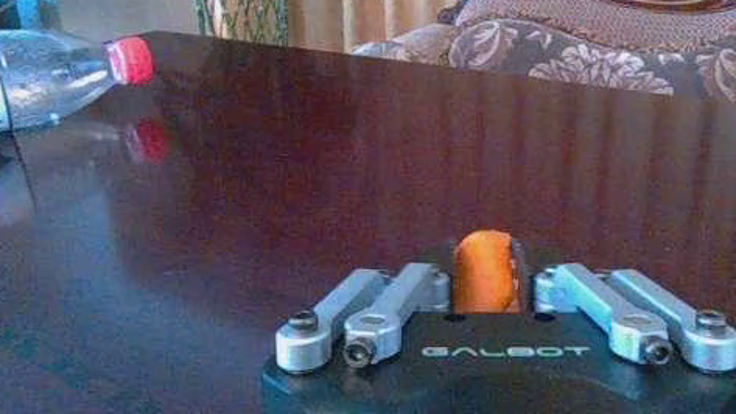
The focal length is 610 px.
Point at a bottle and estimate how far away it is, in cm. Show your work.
Pixel: (28, 77)
Edges: (50, 31), (60, 118)
Span in pixels = √((60 − 50)² + (118 − 31)²) = 88 px
True span ≈ 5.7 cm
Distance from the camera = focal length × true span / span in pixels = 610 × 5.7 / 88 = 39.5 cm
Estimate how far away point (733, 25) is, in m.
1.423
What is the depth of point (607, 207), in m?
0.290
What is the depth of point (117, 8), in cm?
245.9
